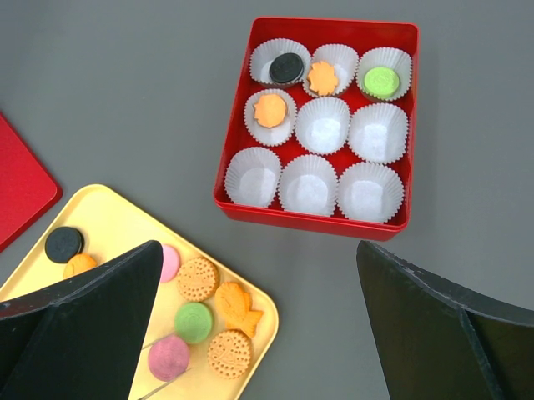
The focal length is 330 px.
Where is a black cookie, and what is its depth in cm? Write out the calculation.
Position in the image: (63, 243)
Edge pixels: (47, 256), (79, 231)
Size in pixels = sqrt((79 - 47)**2 + (256 - 231)**2) = 41 px
Physical size ~ 4.8 cm
Distance = focal length * physical size / size in pixels = 330 * 4.8 / 41 = 38.6 cm
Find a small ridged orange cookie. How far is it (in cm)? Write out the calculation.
Position in the image: (197, 275)
Edge pixels: (177, 286), (218, 273)
Size in pixels = sqrt((218 - 177)**2 + (286 - 273)**2) = 43 px
Physical size ~ 4.8 cm
Distance = focal length * physical size / size in pixels = 330 * 4.8 / 43 = 36.8 cm
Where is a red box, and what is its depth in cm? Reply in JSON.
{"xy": [362, 35], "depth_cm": 40.9}
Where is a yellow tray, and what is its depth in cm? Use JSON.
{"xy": [112, 224], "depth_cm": 41.1}
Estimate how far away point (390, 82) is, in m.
0.41
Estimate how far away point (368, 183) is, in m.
0.38
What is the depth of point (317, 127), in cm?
40.9
